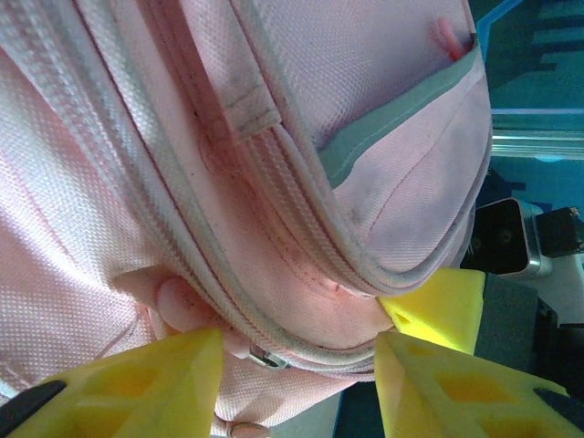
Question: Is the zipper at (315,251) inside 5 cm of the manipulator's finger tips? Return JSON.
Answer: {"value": true}

